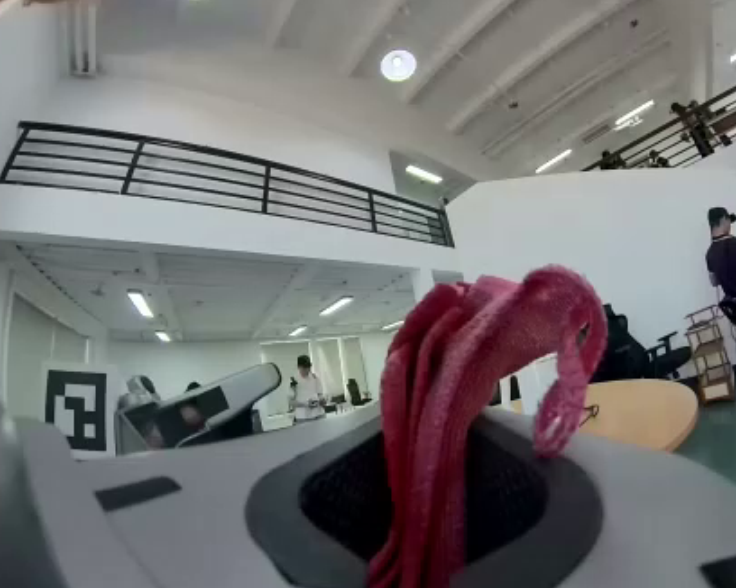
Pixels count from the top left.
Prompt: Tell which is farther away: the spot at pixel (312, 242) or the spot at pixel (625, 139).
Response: The spot at pixel (625, 139)

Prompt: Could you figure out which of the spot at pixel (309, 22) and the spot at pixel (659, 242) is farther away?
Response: The spot at pixel (309, 22)

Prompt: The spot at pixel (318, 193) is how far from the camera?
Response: 12 ft

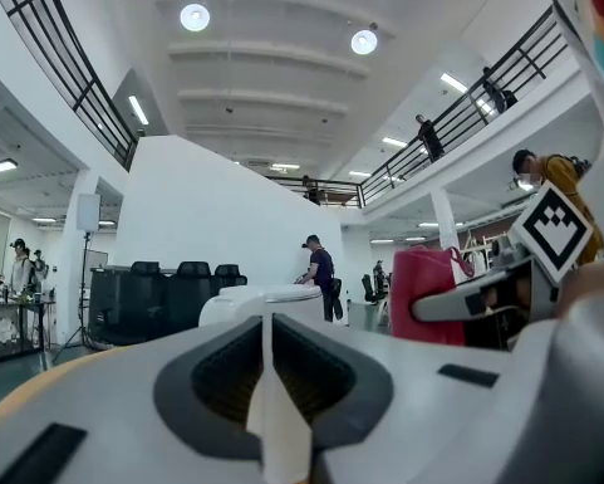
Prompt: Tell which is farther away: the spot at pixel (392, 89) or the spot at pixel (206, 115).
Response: The spot at pixel (206, 115)

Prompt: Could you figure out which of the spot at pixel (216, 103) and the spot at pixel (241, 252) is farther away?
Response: The spot at pixel (216, 103)

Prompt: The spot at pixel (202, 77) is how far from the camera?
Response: 12 ft

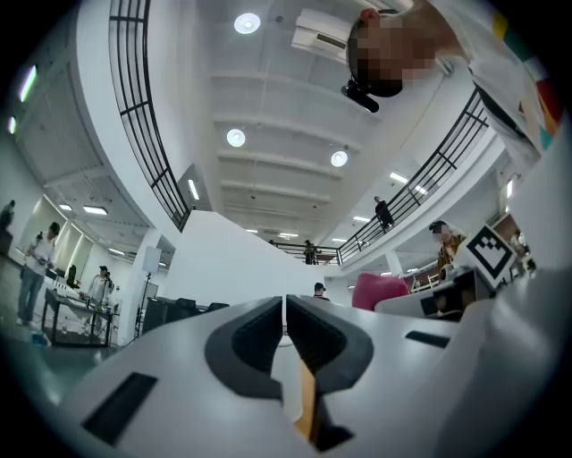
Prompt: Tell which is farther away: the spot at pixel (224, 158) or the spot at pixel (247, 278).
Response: The spot at pixel (224, 158)

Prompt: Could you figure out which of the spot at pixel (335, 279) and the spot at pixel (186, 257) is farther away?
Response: The spot at pixel (335, 279)

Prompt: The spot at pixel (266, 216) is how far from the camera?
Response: 27 ft

